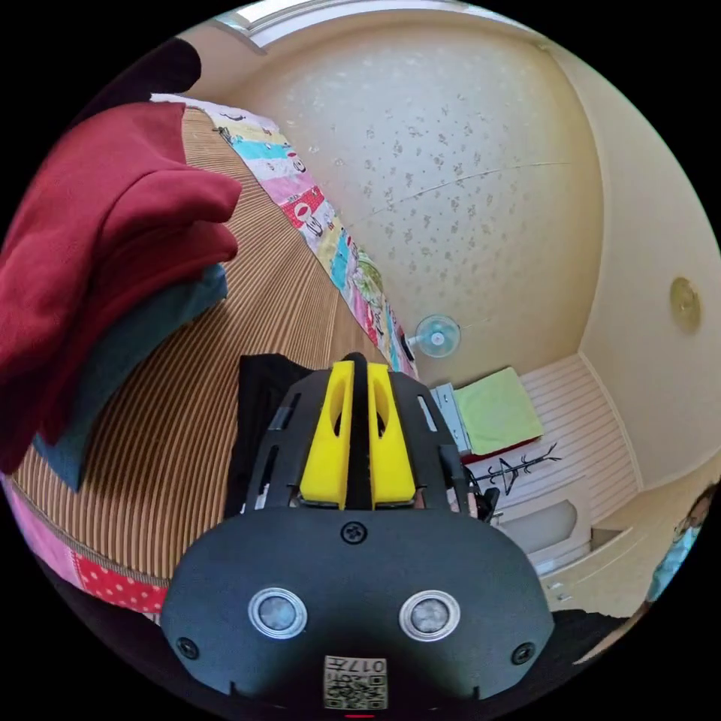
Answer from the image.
the spot at x=381, y=188 z-depth: 3.5ft
range to the spot at x=509, y=383: 7.6ft
the spot at x=207, y=339 depth value: 0.8ft
depth of the spot at x=196, y=273: 0.6ft
the spot at x=421, y=240 observed depth: 4.4ft
distance the spot at x=393, y=342 to the spot at x=381, y=188: 3.4ft
sensor-to-spot at x=393, y=342 distance: 4.7ft
